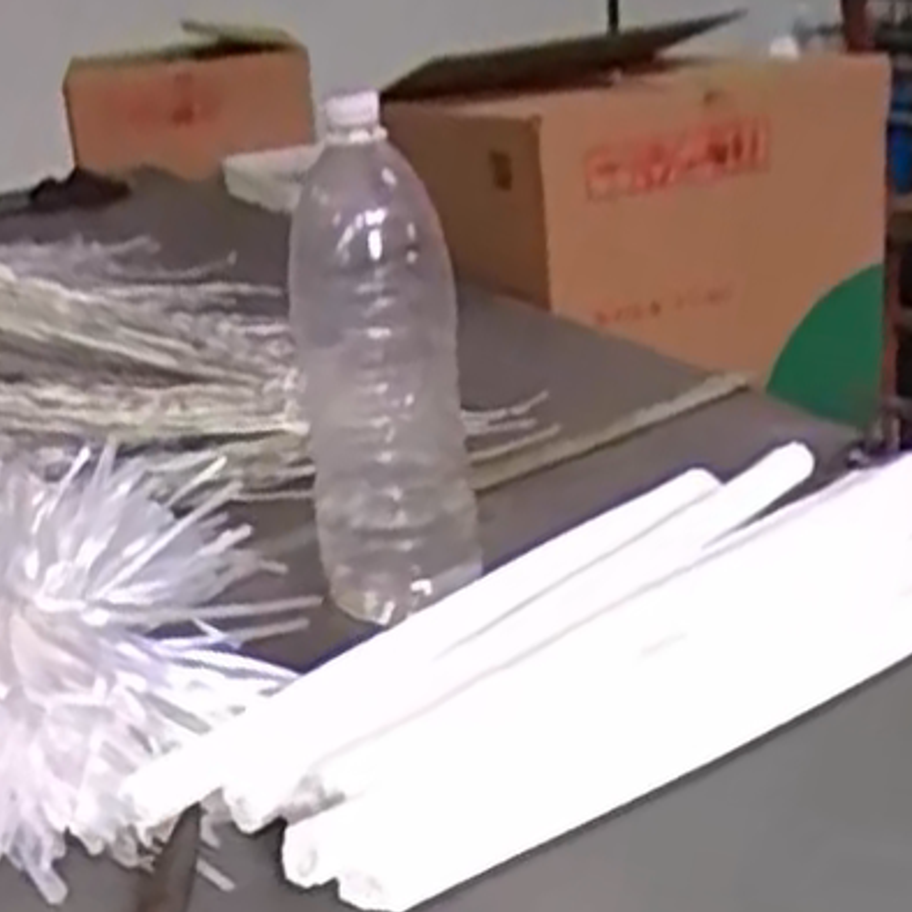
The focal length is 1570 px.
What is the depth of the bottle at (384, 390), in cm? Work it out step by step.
Edge pixels: (350, 93), (404, 619)
True size ≈ 32.9 cm
Size in pixels = √((404 − 350)² + (619 − 93)²) = 529 px
Depth = focal length × true size ÷ size in pixels = 1570 × 32.9 ÷ 529 = 97.6 cm
